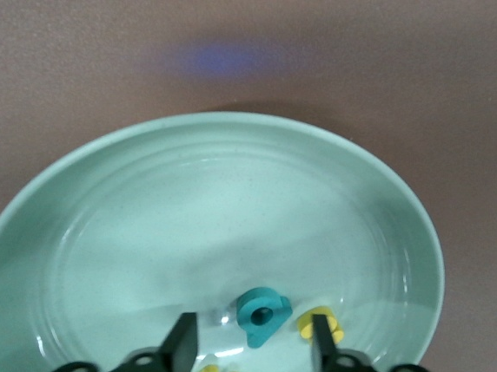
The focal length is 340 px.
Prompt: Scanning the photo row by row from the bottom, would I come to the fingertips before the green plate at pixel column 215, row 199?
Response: yes

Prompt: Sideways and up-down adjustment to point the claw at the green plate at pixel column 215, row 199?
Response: left by 1.6cm; up by 6.6cm

